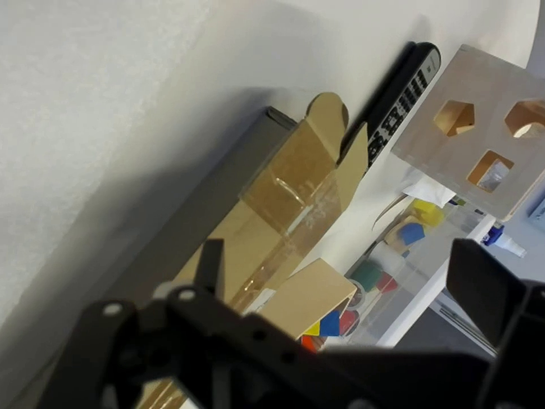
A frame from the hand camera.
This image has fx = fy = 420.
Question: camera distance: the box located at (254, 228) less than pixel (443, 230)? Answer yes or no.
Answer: yes

